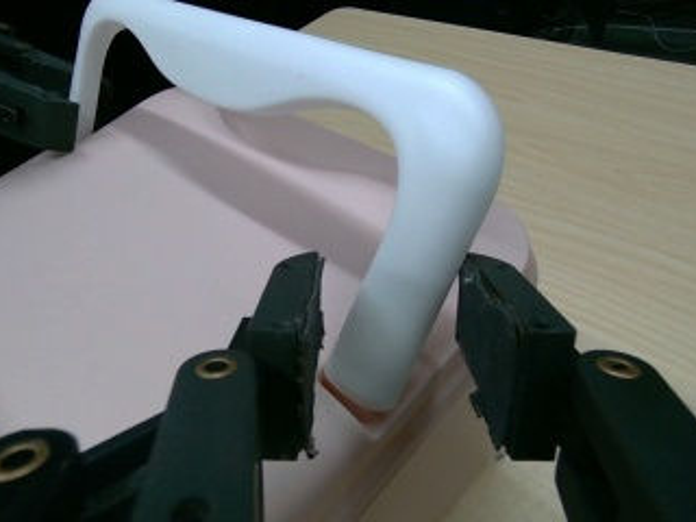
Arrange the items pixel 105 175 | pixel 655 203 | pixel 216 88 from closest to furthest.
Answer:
pixel 216 88
pixel 105 175
pixel 655 203

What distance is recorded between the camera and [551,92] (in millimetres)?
434

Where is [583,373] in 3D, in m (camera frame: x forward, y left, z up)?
(0.066, -0.033, -0.016)

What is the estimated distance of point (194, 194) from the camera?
0.575 feet

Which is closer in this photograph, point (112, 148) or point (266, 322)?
point (266, 322)

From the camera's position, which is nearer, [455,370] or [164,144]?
[455,370]

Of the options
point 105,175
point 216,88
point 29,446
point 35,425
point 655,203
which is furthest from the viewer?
point 655,203

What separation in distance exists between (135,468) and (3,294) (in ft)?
0.43

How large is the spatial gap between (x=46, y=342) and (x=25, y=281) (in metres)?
0.04

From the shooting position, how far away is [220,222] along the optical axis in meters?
0.16

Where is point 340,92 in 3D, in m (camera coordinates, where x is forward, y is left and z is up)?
(0.093, 0.001, 0.033)

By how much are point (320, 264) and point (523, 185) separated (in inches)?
12.07

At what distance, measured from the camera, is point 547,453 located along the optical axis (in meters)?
0.08

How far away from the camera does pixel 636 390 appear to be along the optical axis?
0.203 feet

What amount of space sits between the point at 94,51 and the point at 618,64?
1.491 ft

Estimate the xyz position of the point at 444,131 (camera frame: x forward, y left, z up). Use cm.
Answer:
(7.9, -1.6, 2.2)

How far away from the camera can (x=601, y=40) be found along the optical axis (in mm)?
1640

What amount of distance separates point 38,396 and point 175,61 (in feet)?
0.32

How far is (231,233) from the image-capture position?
0.514ft

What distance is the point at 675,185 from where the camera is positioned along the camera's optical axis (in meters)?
0.33

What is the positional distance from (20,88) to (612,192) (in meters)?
0.36

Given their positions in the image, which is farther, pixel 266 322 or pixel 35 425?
pixel 35 425

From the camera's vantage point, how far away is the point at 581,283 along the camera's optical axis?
295mm
